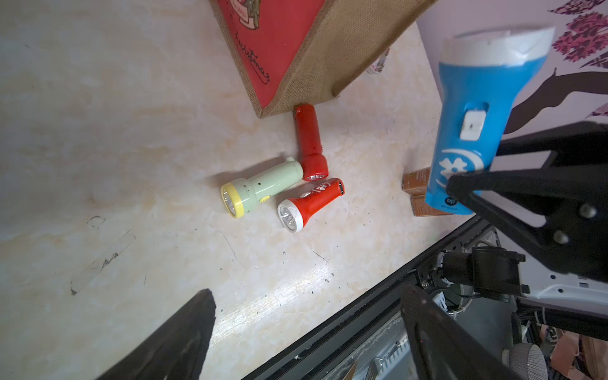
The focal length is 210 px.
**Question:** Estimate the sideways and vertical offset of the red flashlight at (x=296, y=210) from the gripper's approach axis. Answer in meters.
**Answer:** 0.014 to the left, 0.080 down

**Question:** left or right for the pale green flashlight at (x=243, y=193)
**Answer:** left

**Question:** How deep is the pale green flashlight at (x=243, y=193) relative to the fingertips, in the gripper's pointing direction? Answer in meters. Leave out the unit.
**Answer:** 0.172

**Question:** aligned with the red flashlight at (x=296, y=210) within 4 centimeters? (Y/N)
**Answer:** N.

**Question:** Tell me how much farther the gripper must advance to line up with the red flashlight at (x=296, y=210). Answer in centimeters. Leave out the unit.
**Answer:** 18.8

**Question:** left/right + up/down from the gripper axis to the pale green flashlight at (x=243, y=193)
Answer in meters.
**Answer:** 0.079 to the left, 0.045 down

